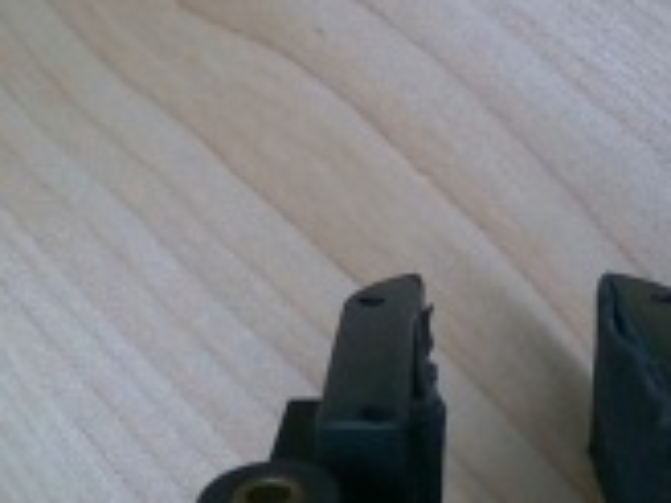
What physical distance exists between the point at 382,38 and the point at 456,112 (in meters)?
0.017

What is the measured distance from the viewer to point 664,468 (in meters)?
0.070

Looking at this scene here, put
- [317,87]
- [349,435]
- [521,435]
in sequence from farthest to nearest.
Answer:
[317,87]
[521,435]
[349,435]

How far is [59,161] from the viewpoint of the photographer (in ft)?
0.481

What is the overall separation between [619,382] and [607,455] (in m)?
0.012

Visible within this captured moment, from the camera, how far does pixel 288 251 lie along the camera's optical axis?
0.435ft

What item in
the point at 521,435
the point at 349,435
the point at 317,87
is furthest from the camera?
the point at 317,87

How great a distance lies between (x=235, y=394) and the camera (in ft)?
0.422

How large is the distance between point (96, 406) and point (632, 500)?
0.082 m

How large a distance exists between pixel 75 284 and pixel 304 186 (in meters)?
0.038

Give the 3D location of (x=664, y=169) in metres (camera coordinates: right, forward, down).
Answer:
(0.047, 0.122, -0.012)

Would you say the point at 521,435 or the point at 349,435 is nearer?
the point at 349,435

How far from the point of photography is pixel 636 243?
0.120 metres

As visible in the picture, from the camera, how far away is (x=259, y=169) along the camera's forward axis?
0.138 metres

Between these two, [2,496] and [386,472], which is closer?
[386,472]

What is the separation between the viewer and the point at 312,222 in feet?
0.437

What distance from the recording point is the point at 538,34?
0.434 ft

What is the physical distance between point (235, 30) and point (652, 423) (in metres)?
0.098

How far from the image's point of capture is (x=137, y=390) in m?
0.133

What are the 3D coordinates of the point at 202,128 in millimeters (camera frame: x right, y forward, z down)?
(-20, 142, -19)

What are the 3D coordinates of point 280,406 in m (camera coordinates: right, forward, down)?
(-0.008, 0.127, 0.022)

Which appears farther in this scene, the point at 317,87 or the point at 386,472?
the point at 317,87

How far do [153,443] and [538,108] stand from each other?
0.242ft
